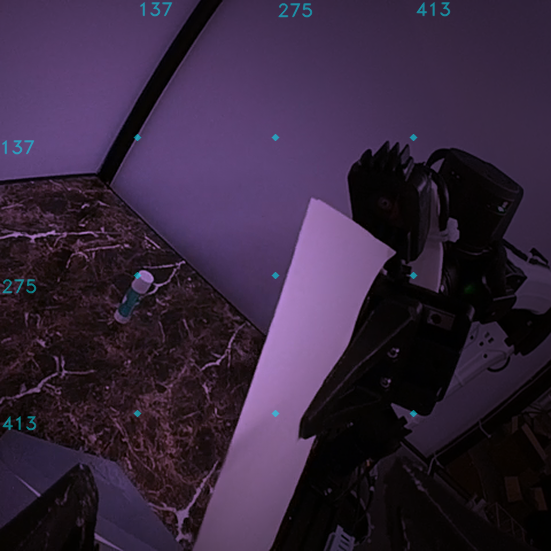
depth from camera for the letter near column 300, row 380 14.9 centimetres
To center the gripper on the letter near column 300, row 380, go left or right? right
